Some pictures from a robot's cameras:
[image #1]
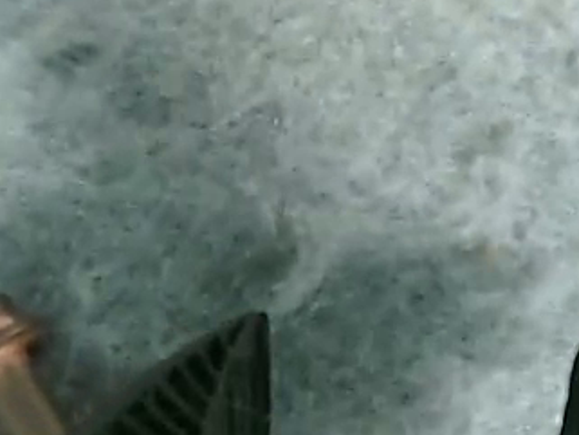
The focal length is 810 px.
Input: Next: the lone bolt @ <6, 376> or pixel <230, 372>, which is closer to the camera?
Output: pixel <230, 372>
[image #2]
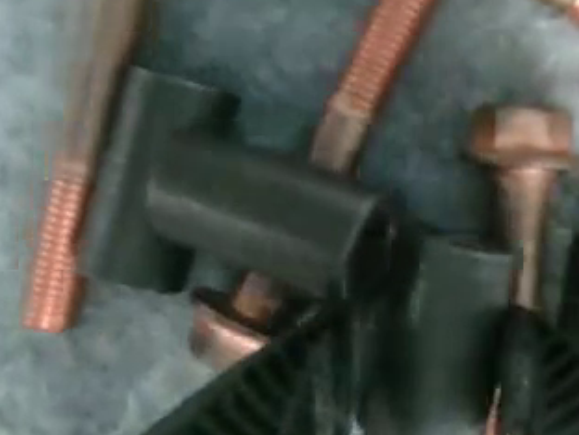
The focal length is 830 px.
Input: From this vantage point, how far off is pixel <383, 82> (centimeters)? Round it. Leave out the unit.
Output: 13
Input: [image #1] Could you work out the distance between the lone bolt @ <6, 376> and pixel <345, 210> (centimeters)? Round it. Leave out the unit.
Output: 7
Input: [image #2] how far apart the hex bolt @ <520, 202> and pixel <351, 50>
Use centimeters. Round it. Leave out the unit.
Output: 4
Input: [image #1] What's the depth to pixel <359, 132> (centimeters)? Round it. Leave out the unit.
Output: 16
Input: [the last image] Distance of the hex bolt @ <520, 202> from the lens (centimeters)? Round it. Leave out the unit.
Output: 13
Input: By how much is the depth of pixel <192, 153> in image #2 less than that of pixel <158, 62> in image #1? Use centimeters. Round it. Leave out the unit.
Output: 4
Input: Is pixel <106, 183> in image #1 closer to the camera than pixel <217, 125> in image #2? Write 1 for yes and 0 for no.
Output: 0
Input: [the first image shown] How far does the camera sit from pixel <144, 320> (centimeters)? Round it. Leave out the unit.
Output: 15
